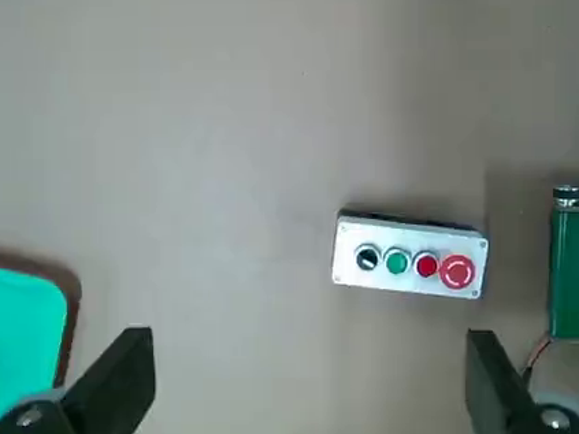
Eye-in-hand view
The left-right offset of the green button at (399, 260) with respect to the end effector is 0.064 m right.
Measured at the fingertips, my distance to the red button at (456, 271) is 0.447 m.
